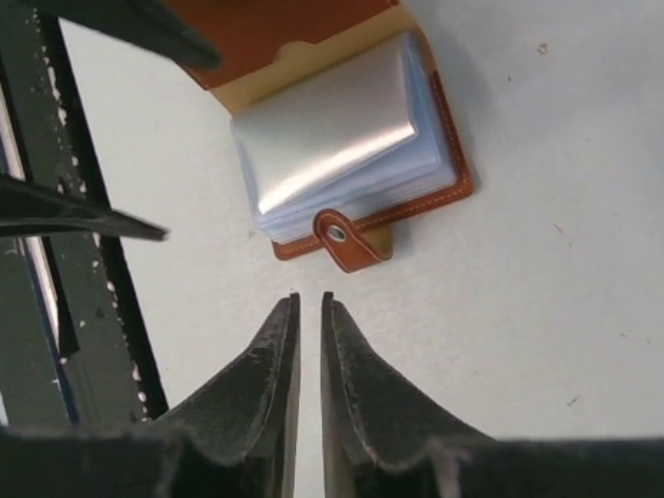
- the card holder at 325,80 from gripper fingertips: 16 cm
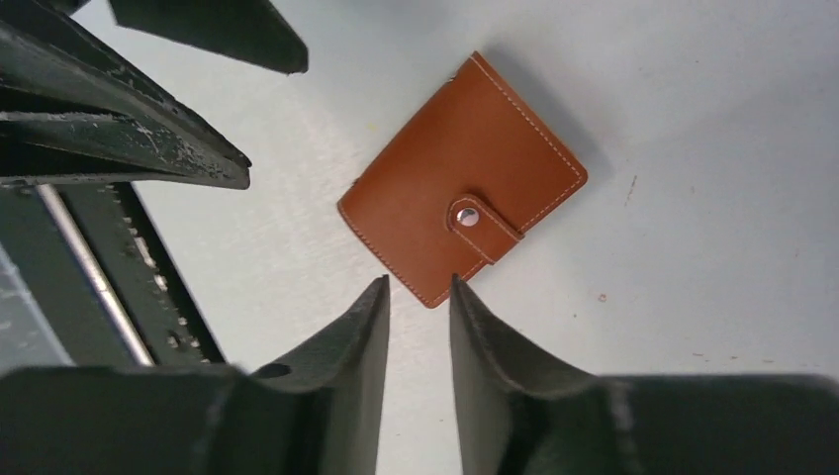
- the card holder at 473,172 from gripper fingertips: 7 cm
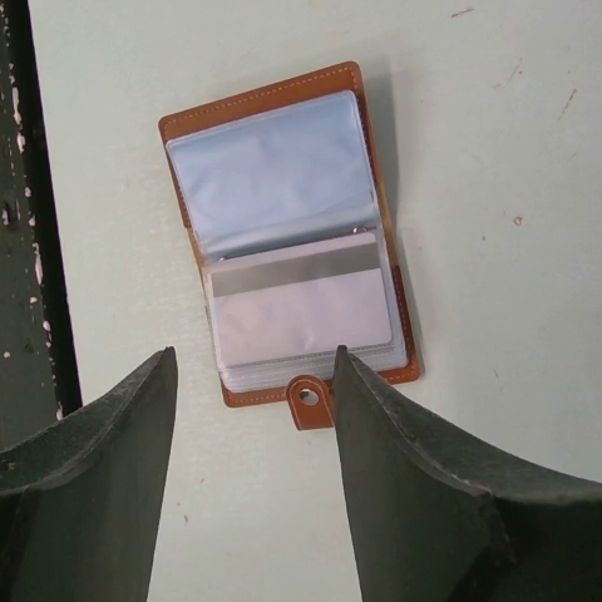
- the card holder at 271,153 from gripper fingertips: 14 cm
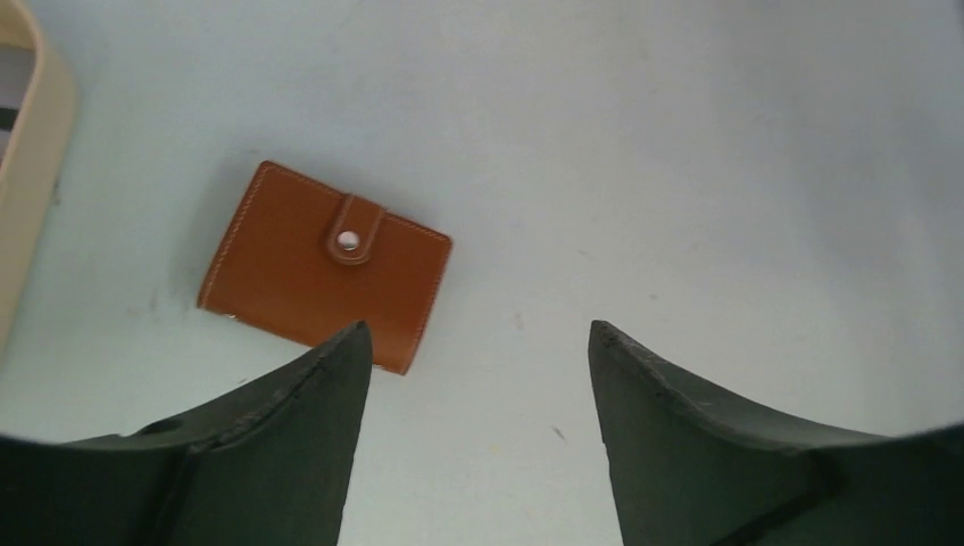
- the card holder at 326,262 from gripper fingertips: 12 cm
